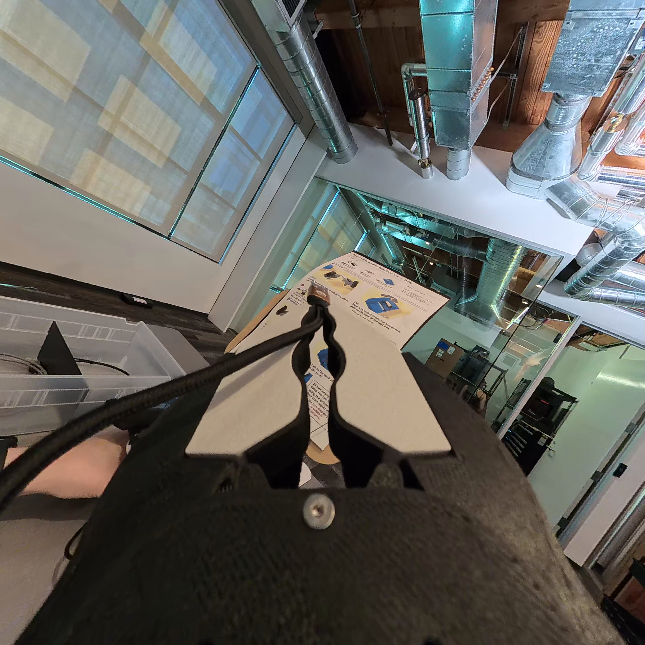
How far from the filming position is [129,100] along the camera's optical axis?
2207 millimetres

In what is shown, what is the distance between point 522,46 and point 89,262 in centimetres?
391.9

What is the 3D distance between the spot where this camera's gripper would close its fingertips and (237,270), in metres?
3.809

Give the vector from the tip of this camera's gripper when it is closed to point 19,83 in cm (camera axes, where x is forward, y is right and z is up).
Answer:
(163.3, -199.1, 156.2)

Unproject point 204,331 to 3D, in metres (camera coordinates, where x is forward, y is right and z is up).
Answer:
(3.247, -1.421, -0.103)

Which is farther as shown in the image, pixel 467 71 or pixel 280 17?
pixel 280 17

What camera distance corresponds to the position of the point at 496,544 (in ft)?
0.151

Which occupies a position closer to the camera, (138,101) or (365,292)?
(365,292)

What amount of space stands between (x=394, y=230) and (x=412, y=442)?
16.314ft

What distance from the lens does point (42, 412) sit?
360 mm

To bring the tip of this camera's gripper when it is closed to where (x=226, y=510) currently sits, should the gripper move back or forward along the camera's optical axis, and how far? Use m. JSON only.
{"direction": "back", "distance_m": 0.095}

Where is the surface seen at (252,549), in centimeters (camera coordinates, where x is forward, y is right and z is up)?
(4.5, -1.2, -3.8)

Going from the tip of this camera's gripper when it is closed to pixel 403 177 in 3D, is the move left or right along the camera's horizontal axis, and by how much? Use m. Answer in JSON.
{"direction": "right", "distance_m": 0.901}

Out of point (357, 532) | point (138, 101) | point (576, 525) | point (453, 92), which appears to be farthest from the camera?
point (576, 525)

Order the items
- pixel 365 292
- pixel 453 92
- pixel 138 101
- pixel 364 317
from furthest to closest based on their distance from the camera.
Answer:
pixel 138 101, pixel 453 92, pixel 365 292, pixel 364 317

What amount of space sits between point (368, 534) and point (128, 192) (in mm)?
3260

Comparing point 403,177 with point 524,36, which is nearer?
point 524,36

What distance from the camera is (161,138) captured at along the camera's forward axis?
2.478 metres

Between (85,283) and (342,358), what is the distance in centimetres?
332.8

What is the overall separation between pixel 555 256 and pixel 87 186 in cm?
401.6

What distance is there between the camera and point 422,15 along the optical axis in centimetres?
154.6

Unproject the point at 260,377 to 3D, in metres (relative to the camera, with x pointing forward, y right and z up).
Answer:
(0.086, -0.020, -0.018)

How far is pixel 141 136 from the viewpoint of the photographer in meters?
2.367

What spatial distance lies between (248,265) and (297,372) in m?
3.753

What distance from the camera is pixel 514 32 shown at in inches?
77.18

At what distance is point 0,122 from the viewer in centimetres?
179.5

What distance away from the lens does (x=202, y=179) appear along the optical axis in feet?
9.594
